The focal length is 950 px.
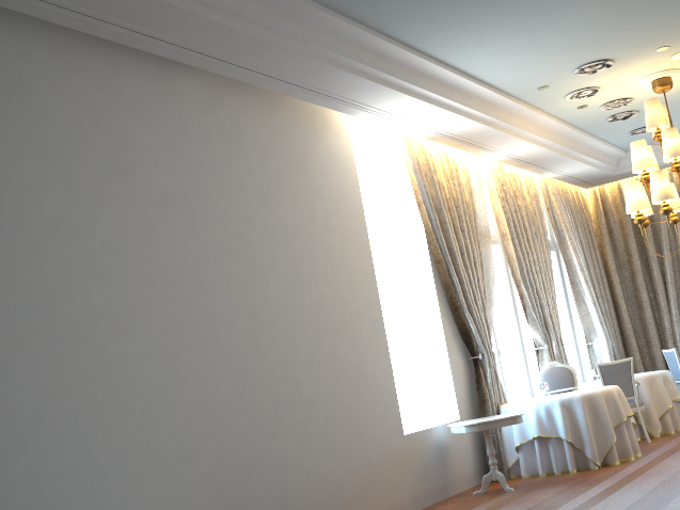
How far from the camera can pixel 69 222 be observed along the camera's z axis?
6.41m

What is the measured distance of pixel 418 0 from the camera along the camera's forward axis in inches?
305

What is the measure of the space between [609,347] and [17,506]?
1134 cm

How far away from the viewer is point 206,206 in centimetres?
772

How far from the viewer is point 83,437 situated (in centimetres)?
609

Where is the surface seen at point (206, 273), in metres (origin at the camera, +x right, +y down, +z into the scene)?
(-1.06, 0.15, 7.53)

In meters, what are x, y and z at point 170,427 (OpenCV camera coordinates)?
(-1.22, 1.24, 6.79)

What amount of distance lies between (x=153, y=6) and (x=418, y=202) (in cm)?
520

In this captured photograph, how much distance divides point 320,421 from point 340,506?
0.76 m

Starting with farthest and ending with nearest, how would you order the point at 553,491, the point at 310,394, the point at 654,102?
the point at 654,102 > the point at 553,491 > the point at 310,394

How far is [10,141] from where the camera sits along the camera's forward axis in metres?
6.13

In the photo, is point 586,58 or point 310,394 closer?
point 310,394

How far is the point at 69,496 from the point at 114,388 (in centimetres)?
81

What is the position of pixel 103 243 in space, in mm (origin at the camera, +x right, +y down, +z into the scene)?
(-1659, -78, 6631)

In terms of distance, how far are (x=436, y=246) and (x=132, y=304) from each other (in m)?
5.04

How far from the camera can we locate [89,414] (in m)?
6.17

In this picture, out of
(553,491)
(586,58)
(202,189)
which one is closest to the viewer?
(202,189)

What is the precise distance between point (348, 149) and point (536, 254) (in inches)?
187

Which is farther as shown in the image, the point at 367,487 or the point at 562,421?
the point at 562,421

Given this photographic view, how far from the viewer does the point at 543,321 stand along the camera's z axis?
1333 cm

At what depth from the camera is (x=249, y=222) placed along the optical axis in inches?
322

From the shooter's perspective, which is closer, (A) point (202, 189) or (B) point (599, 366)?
(A) point (202, 189)

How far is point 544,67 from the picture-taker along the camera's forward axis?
1013cm
